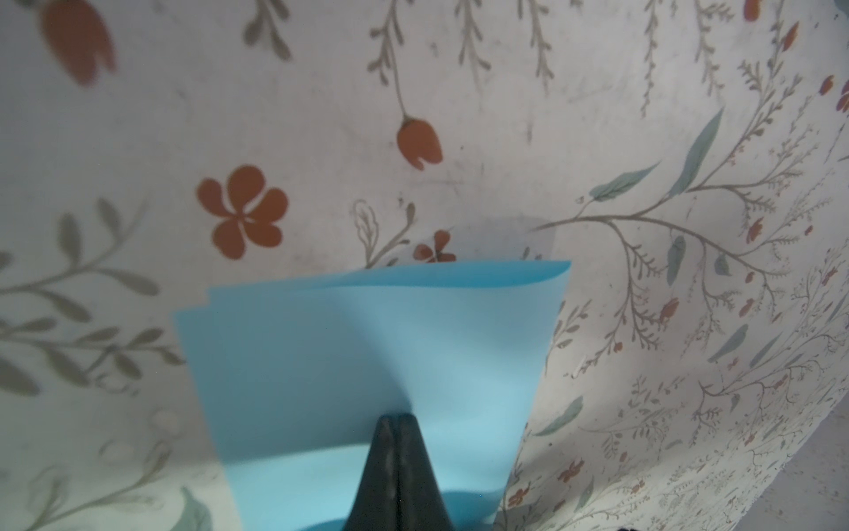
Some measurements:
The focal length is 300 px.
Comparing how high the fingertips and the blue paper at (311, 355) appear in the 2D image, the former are lower.
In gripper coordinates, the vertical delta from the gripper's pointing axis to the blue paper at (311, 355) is 0.03 m up.
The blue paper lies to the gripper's left.
